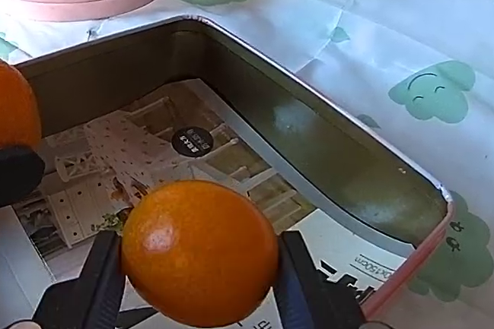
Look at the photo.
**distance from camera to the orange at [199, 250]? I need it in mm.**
Approximately 100mm.

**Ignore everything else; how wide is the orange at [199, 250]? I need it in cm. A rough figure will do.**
Around 4cm across.

